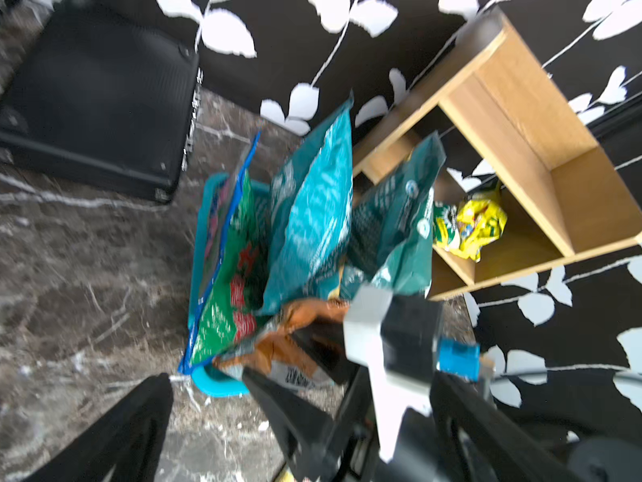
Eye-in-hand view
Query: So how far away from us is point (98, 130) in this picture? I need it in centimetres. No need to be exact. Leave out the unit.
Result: 33
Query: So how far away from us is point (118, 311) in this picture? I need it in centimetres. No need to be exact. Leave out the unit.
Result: 32
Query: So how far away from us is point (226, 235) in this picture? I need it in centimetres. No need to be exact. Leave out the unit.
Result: 23
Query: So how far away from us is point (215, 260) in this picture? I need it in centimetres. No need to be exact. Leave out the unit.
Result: 22
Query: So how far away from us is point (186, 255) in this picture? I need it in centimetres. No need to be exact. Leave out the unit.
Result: 40
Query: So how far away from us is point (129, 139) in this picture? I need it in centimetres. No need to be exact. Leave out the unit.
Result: 35
